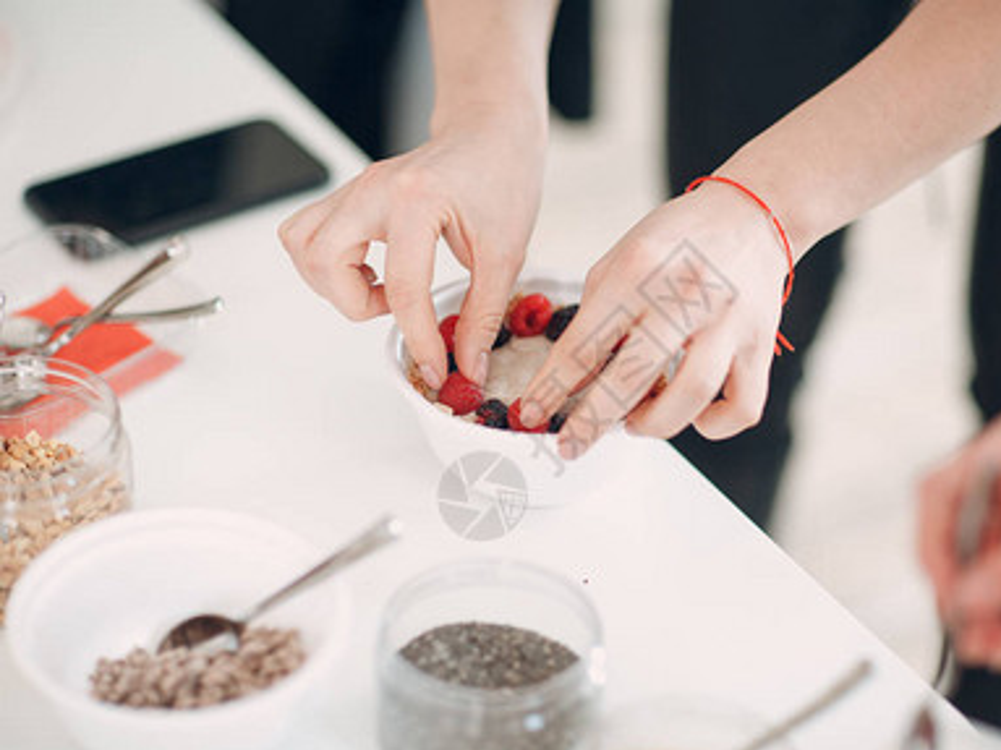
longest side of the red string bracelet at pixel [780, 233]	0.076 m
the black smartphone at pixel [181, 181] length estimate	0.148 m
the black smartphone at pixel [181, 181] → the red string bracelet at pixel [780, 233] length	0.339 m
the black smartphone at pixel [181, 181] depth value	0.932 m
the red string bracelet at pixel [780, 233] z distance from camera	0.763 m
